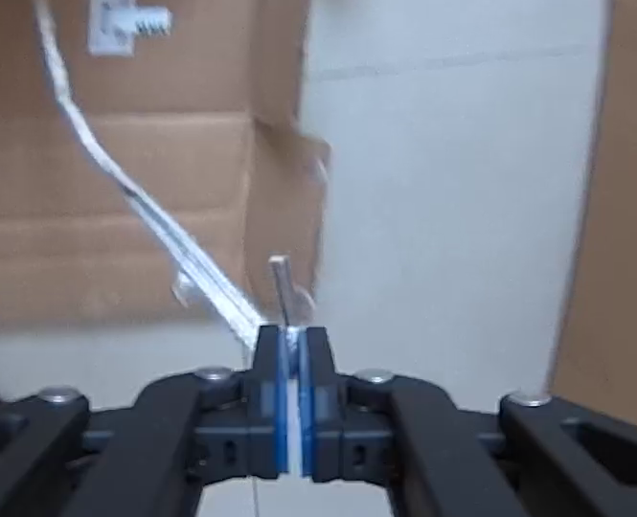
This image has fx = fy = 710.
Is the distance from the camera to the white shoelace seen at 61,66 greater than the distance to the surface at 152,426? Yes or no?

yes

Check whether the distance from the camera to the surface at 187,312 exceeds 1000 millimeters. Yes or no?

no

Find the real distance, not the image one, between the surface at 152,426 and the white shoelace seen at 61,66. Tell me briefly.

389 millimeters or so.

